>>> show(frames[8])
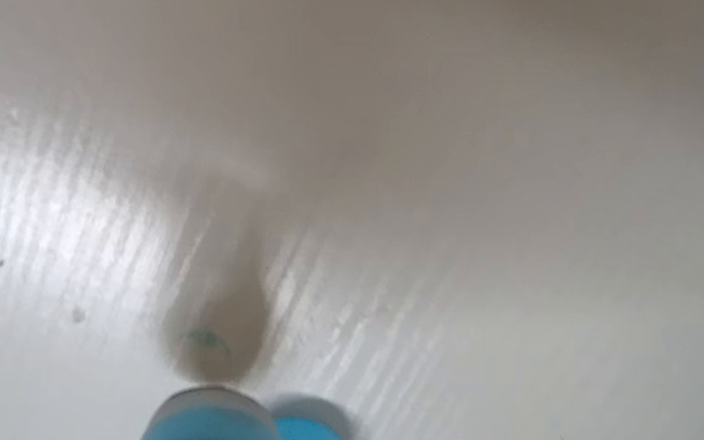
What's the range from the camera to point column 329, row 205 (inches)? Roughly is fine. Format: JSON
{"result_in": 4}

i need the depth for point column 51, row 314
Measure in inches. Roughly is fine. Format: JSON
{"result_in": 4}

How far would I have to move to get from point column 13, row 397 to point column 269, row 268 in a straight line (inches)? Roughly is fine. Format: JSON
{"result_in": 2}

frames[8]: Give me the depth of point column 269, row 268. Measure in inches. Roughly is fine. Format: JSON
{"result_in": 4}

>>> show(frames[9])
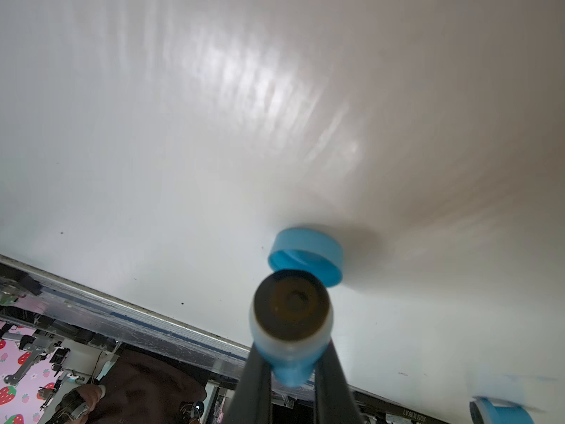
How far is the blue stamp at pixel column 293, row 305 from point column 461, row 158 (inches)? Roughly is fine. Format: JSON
{"result_in": 2}

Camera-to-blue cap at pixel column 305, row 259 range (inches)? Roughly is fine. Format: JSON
{"result_in": 3}

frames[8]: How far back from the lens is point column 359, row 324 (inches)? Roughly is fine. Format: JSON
{"result_in": 5}

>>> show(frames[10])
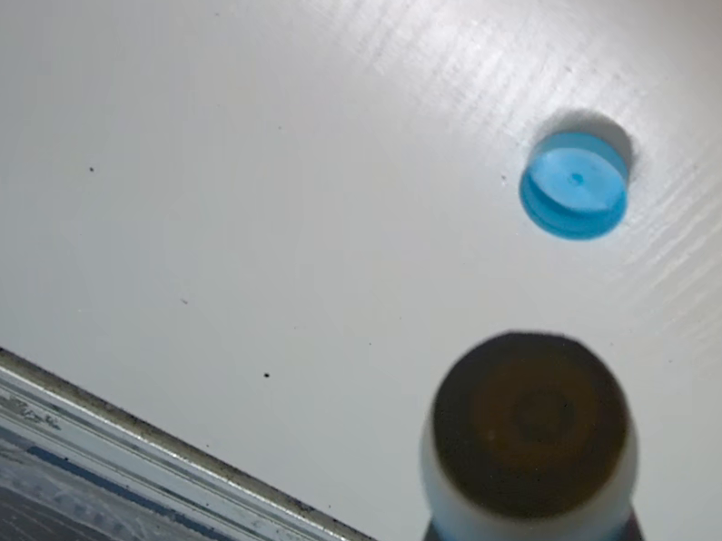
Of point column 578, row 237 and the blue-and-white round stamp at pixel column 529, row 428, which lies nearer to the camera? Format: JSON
{"result": "blue-and-white round stamp at pixel column 529, row 428"}

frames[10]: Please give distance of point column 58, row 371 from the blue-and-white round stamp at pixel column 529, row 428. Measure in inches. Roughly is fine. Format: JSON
{"result_in": 10}

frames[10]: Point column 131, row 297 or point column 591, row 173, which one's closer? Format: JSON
{"result": "point column 591, row 173"}

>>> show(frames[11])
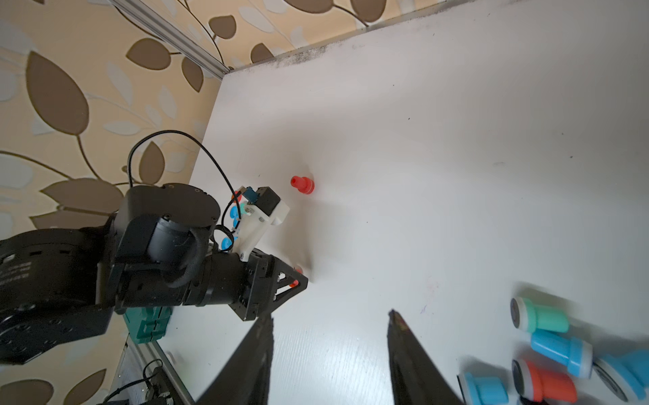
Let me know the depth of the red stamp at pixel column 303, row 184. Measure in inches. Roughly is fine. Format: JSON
{"result_in": 15}

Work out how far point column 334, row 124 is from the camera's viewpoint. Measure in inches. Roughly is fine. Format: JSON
{"result_in": 15}

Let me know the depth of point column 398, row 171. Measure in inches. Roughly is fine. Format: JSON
{"result_in": 12}

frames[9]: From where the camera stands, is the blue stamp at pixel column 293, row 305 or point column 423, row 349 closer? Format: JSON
{"result": "blue stamp at pixel column 293, row 305"}

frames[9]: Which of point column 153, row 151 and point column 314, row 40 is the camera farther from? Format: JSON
{"result": "point column 153, row 151"}

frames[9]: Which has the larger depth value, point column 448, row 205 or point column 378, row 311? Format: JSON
{"result": "point column 378, row 311"}

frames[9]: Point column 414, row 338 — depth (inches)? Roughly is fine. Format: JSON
{"result_in": 5}

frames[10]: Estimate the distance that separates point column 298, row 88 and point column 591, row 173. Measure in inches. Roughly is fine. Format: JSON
{"result_in": 3}

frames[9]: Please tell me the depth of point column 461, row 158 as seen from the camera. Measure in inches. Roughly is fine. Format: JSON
{"result_in": 2}

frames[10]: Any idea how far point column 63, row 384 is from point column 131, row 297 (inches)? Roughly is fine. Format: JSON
{"result_in": 4}

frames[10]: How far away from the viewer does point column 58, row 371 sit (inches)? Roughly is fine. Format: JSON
{"result_in": 12}

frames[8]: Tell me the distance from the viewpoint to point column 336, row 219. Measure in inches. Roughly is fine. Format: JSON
{"result_in": 4}

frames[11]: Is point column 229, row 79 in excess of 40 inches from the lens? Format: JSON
{"result": false}

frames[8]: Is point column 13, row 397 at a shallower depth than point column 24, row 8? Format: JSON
{"result": false}

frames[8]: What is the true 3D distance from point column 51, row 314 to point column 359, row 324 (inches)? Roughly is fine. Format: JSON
{"result_in": 2}

